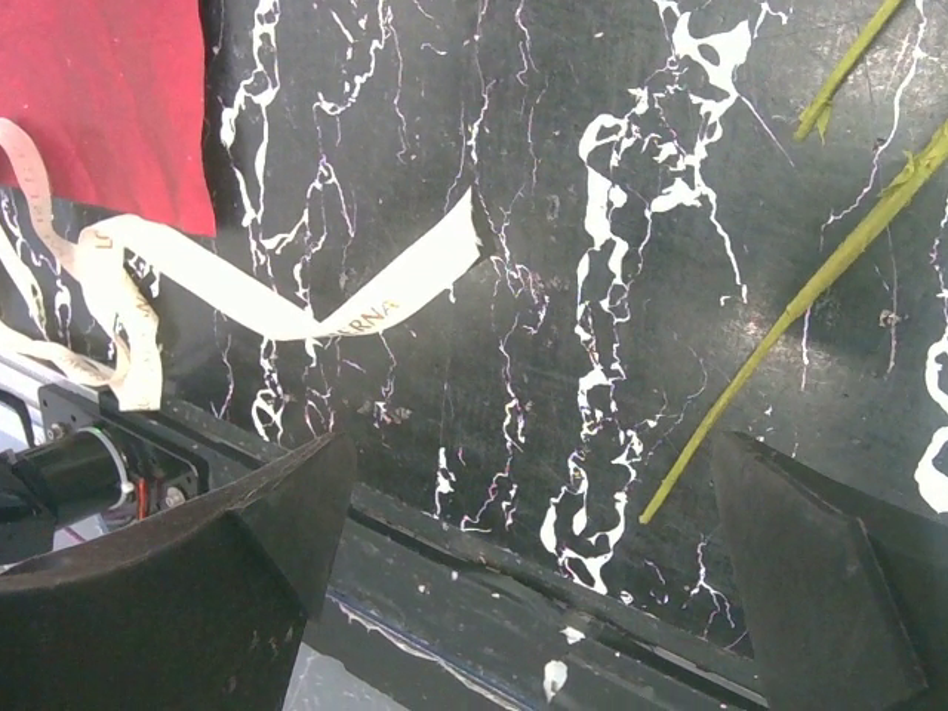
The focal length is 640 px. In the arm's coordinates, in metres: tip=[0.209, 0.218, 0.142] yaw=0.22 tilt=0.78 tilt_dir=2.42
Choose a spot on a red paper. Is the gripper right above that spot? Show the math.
Red paper: pixel (83, 67)
Where the gripper would land: (677, 331)
Gap right in the image: about -0.370 m
Gap up in the image: about 0.127 m
Image right, in the arm's axes = (cos(yaw), sin(yaw)) = (cos(0.22), sin(0.22)) = (0.976, 0.218)
Image up, in the arm's axes = (-sin(yaw), cos(yaw)) = (-0.218, 0.976)
Move = gap right * image right + gap up * image up = -0.370 * (0.976, 0.218) + 0.127 * (-0.218, 0.976) = (-0.389, 0.043) m
Target = tip + move = (0.209, 0.218) + (-0.389, 0.043) = (-0.180, 0.261) m
Distance to move = sqrt((-0.389)^2 + 0.043^2) = 0.391 m
Lined up (within 0.02 m)? 0.391 >= 0.02, so no
